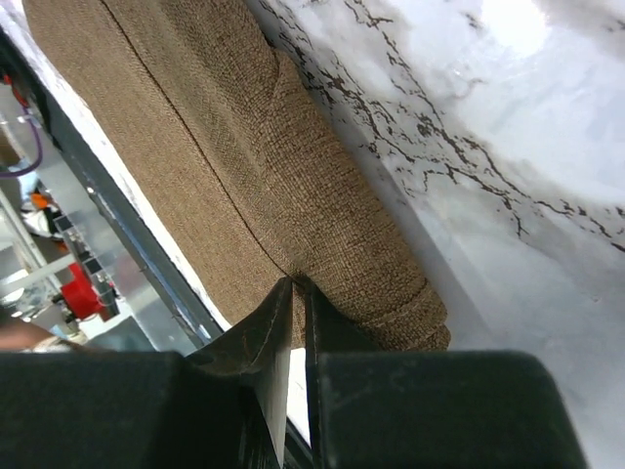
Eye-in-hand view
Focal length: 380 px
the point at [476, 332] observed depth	105 mm.
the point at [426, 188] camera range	94 mm.
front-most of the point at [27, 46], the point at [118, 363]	The point at [118, 363].
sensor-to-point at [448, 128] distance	82 mm.
